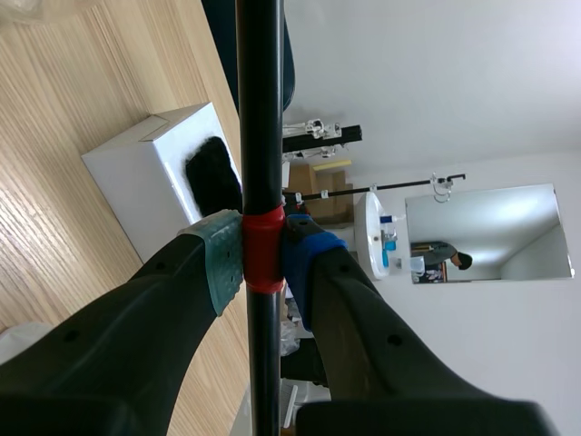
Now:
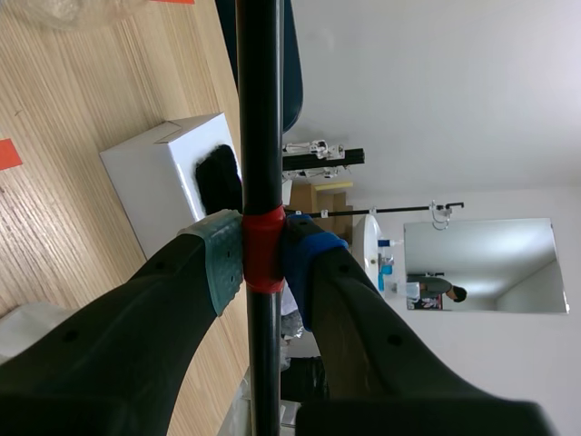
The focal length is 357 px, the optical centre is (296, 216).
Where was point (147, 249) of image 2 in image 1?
[141, 252]
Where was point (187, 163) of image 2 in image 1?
[176, 160]
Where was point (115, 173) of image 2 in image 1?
[100, 177]
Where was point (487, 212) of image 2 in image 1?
[489, 181]
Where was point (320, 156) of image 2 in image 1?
[316, 136]
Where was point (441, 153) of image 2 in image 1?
[440, 125]
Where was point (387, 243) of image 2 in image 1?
[389, 219]
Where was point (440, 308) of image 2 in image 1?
[445, 279]
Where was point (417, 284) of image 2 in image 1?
[421, 258]
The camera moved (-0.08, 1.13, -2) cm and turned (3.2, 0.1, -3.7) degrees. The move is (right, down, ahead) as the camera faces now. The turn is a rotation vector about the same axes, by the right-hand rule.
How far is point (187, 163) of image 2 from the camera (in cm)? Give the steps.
In image 1: (176, 160)
Lens distortion: small
Without the rotation = (176, 160) rotated by (-3.2, -0.1, 3.7) degrees = (179, 173)
Disparity in y = 173 - 163 = 10 px
Pixels from centre = 173 - 216 = -43 px
Depth = (focal length × move down - pixels from centre × move ahead) / disparity = (357 × 1.13 - (-43) × (-2)) / 10 = (403.41 - 86) / 10 = 317.41 / 10 = 31.7 cm
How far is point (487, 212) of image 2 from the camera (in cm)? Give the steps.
In image 1: (489, 181)
Lens distortion: small
Without the rotation = (489, 181) rotated by (-3.2, -0.1, 3.7) degrees = (489, 213)
Disparity in x = 489 - 487 = 2 px, too small to triangulate
Depth ≈ 253.2 cm
